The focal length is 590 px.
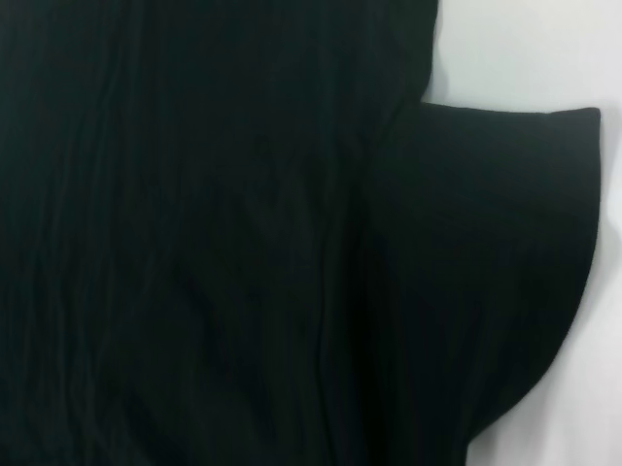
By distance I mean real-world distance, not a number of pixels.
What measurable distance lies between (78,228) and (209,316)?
14.5cm

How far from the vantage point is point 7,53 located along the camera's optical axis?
0.528 metres

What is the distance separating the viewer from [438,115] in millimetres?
266

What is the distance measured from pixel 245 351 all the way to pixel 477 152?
14.5 centimetres

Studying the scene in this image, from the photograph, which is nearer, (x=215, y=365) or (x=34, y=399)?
(x=215, y=365)

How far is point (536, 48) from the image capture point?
9.91 inches

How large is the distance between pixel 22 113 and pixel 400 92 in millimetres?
346

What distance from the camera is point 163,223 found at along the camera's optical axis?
35.2cm

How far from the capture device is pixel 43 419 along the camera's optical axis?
36.6 centimetres

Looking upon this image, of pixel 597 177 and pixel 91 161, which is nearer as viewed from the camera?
pixel 597 177

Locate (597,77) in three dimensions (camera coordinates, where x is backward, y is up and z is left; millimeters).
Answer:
(-234, 62, -110)

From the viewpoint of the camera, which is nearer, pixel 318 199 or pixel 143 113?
pixel 318 199

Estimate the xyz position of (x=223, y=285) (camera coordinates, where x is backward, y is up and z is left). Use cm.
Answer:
(-31.1, -2.7, 5.0)

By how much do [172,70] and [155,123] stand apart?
3.8 cm

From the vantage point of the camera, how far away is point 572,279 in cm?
21.7

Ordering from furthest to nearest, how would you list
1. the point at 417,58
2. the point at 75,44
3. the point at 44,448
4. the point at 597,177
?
1. the point at 75,44
2. the point at 44,448
3. the point at 417,58
4. the point at 597,177

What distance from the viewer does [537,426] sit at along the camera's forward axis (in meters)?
0.212

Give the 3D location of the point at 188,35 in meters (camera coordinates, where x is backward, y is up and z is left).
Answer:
(-0.388, 0.131, 0.084)

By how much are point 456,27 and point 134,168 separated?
0.218 meters

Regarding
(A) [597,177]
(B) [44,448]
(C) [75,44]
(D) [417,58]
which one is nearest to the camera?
(A) [597,177]

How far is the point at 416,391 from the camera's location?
24.1 centimetres

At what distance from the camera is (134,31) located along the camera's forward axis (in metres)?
0.425

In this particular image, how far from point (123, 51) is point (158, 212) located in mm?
142
